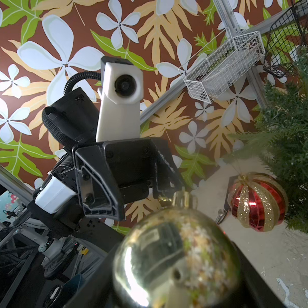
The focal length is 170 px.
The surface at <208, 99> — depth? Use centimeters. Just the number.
59.2

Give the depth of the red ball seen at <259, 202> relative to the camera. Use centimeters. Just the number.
20.0

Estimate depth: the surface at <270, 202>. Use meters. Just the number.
0.195

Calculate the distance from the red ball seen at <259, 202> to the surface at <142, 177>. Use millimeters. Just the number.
147

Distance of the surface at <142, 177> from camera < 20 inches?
yes

